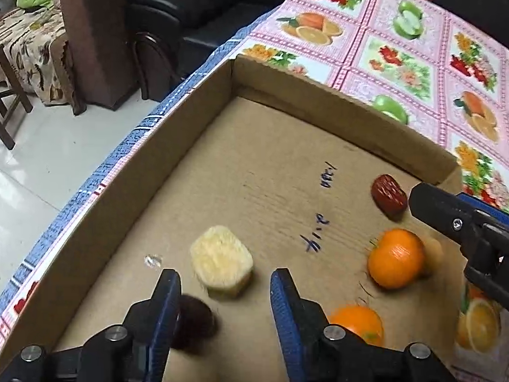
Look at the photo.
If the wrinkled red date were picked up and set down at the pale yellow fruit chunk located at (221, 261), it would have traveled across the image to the left.
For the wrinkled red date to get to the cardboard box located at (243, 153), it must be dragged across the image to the left.
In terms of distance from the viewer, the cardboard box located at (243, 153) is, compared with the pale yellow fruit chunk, farther.
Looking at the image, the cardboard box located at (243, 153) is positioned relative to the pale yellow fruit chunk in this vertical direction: up.
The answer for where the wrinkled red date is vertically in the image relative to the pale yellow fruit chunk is up.
